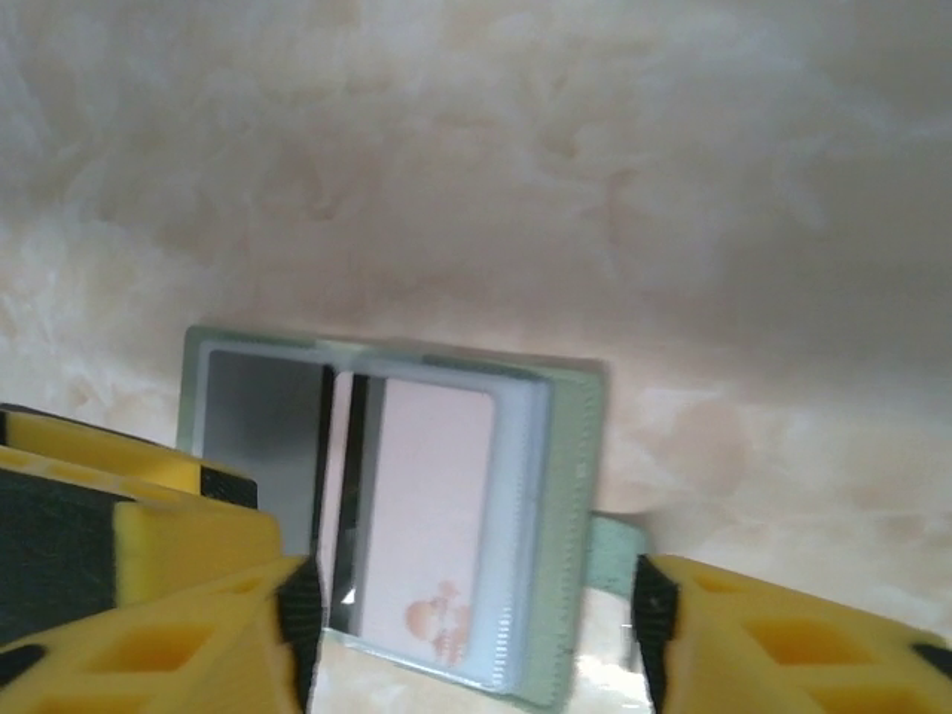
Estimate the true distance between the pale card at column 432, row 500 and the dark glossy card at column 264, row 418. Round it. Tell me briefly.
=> Close to 3 inches.
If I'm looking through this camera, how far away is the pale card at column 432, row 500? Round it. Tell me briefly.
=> 7 inches, roughly.
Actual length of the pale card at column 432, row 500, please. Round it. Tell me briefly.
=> around 3 inches
